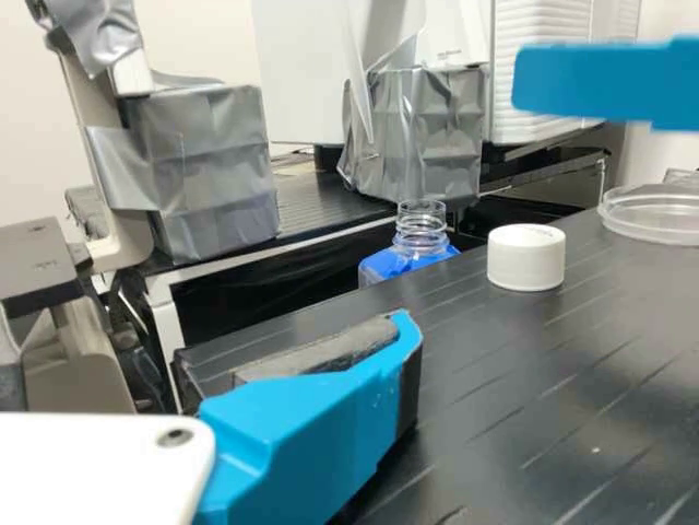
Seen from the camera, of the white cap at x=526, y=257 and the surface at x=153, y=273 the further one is the surface at x=153, y=273.
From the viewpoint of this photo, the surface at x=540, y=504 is 0.130 m away.
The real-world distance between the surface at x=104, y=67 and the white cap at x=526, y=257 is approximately 0.255 m.
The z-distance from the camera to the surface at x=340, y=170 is 0.541 m.
